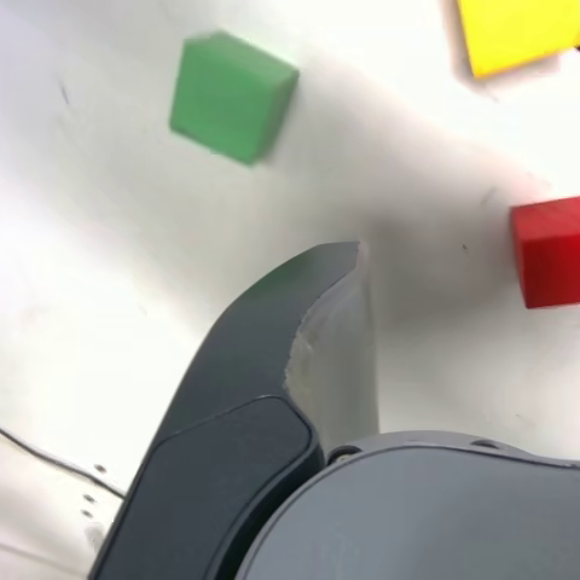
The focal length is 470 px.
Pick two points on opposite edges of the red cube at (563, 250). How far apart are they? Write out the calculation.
Real size ≈ 5.4 cm
Endpoints: (557, 200), (571, 304)
Size in the image = sqrt((571 - 557)^2 + (304 - 200)^2) = 105 px
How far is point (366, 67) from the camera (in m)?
0.22
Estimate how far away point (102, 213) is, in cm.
28.3
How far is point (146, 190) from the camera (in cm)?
27.1
